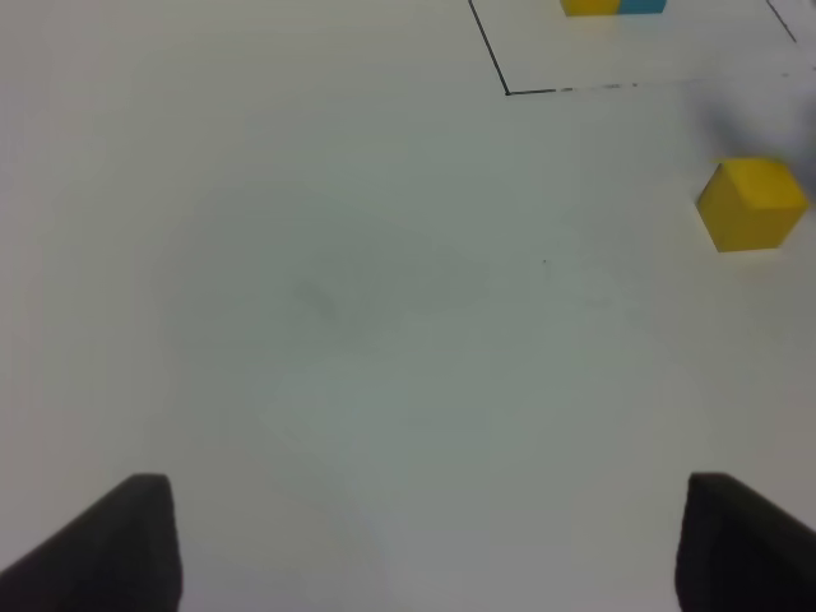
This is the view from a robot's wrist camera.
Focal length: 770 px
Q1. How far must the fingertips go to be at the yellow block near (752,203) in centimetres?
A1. 37.1 centimeters

